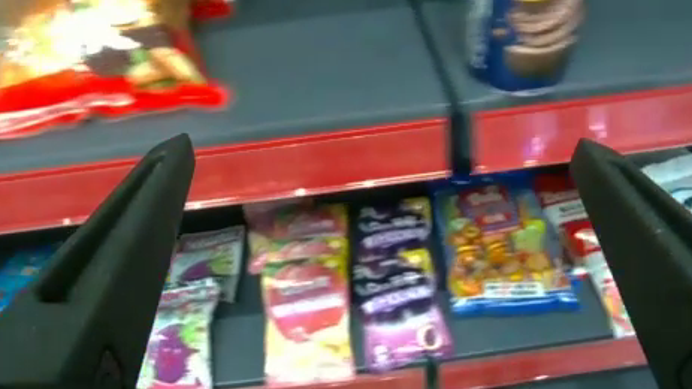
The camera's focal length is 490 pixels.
Input: Which is the closer of the two, point (437, 147) or point (392, 265)?
Output: point (437, 147)
Input: What distance is point (420, 359) from the camera at in meters?
Output: 0.602m
Input: Report the point-to-point distance between point (564, 135) and point (420, 359). [meters]
Output: 0.378m
Input: Is point (271, 3) or is point (564, 135) the farther one from the camera?
Output: point (271, 3)
Input: Point (441, 121) is how far from the camera in meters?
Output: 0.308m
Input: how far away is point (425, 147) from the camera in this shot
[meters]
Output: 0.312m
Input: Point (441, 121) from point (392, 265), distance in meters?
Output: 0.396m
Input: How distant is point (271, 3) from point (425, 147) in meters?
Output: 0.211m
